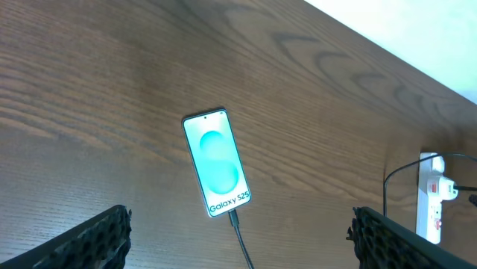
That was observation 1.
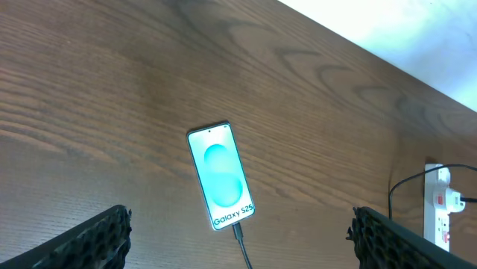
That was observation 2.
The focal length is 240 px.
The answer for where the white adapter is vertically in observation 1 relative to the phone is down.
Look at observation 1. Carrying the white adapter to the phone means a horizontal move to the left in the frame.
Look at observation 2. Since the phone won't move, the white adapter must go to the left in the image to meet it.
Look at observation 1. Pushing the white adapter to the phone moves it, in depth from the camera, closer
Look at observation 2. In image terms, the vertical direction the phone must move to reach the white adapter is down.
